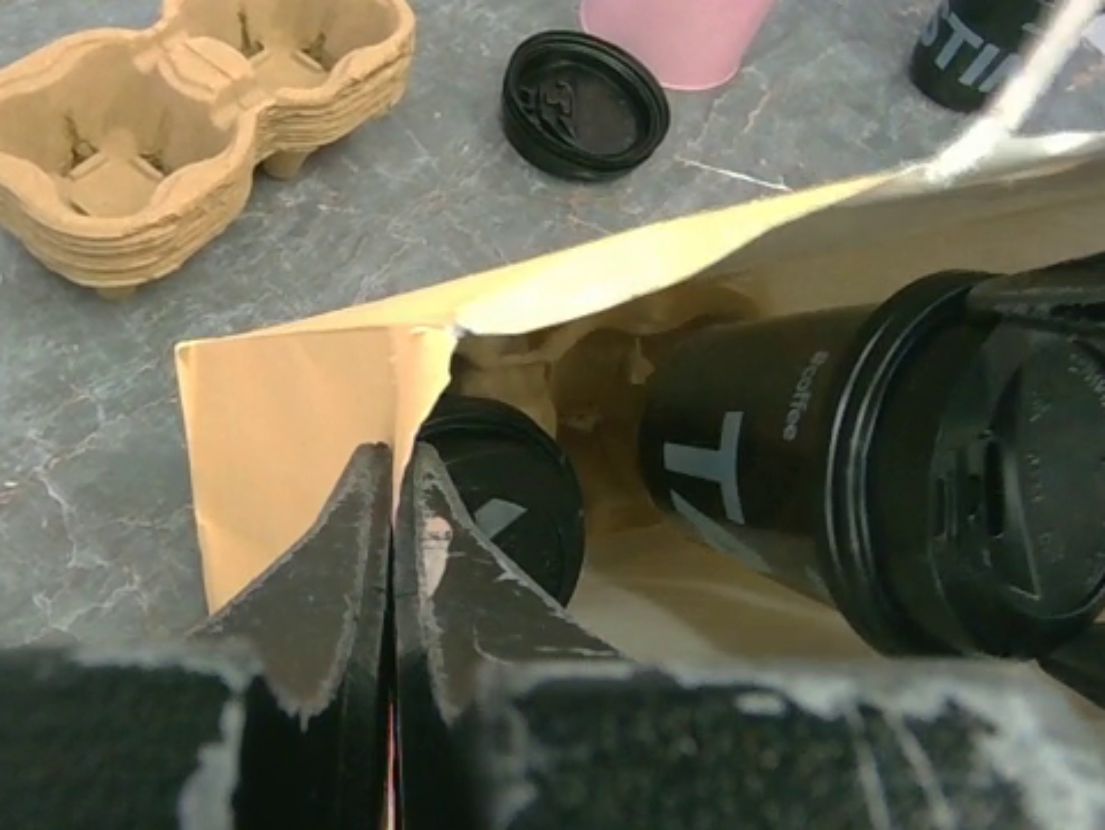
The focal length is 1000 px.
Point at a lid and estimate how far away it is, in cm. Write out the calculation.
Pixel: (584, 109)
Edge pixels: (507, 72), (656, 147)
Apparent size = sqrt((656 - 507)^2 + (147 - 72)^2) = 167 px
Physical size: about 9.1 cm
Depth = focal length * physical size / apparent size = 1000 * 9.1 / 167 = 54.5 cm
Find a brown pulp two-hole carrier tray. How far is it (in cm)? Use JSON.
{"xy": [118, 132], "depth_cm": 45.0}
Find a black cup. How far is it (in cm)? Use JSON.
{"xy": [890, 444], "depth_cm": 19.6}
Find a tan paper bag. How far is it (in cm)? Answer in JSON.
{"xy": [308, 387], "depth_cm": 17.0}
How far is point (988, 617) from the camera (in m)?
0.196
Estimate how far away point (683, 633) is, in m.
0.288
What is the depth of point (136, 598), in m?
0.373
